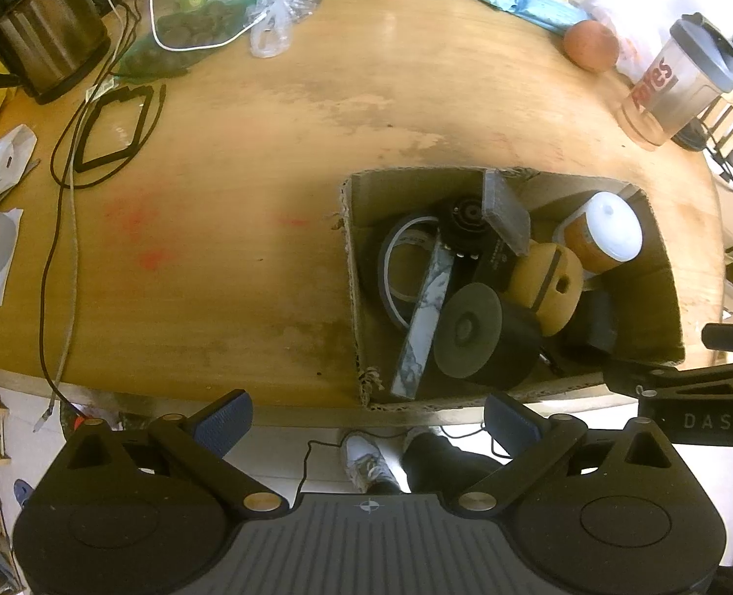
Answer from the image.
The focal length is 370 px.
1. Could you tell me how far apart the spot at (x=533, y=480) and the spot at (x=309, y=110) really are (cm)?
33.5 cm
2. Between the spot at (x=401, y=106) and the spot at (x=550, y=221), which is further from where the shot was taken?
the spot at (x=401, y=106)
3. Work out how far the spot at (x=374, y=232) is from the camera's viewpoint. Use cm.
25.3 cm
